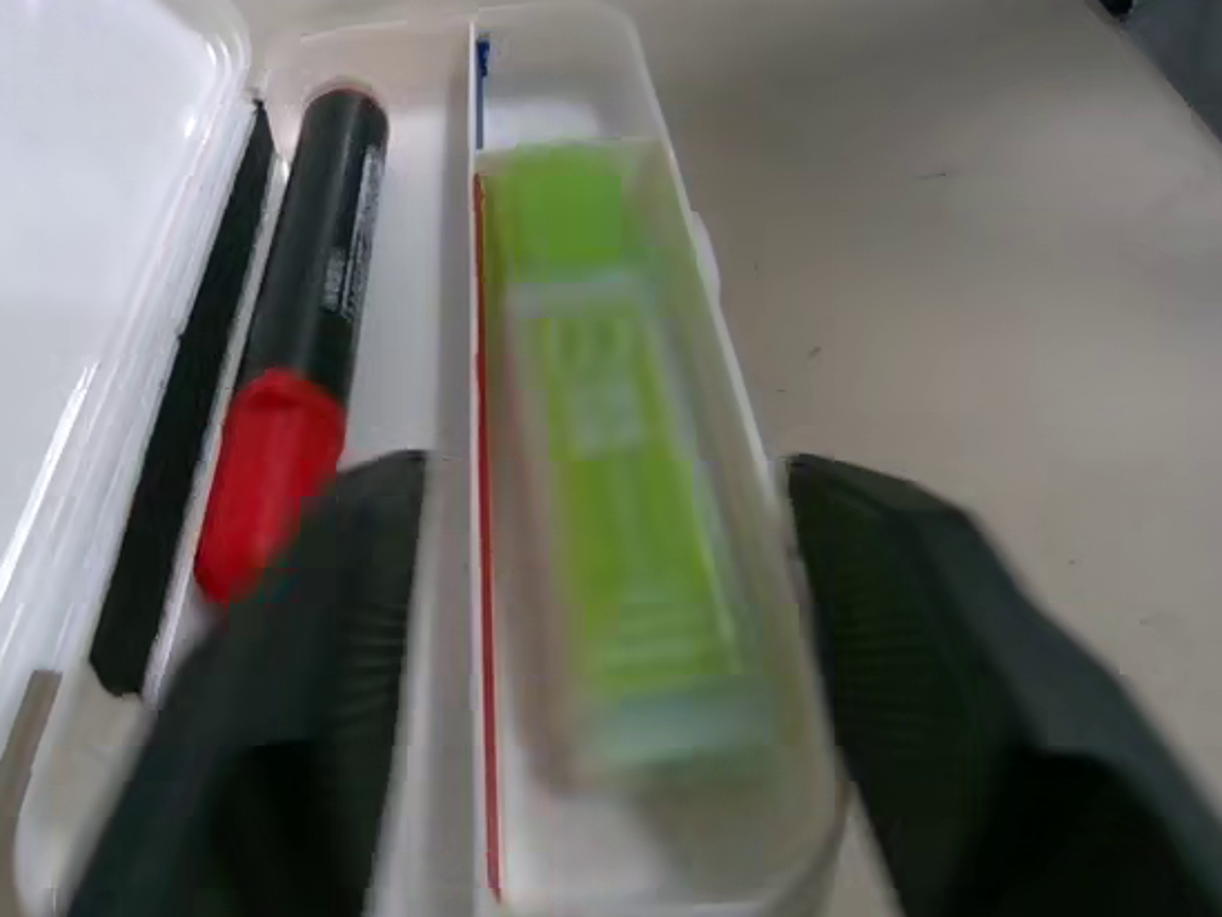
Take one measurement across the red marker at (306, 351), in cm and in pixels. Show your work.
Physical span ≈ 1.7 cm
Endpoints: (251, 337), (352, 363)
Apparent span = sqrt((352 - 251)^2 + (363 - 337)^2) = 104 px
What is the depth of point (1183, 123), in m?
0.188
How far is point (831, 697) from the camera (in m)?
0.095
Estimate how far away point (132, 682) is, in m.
0.112
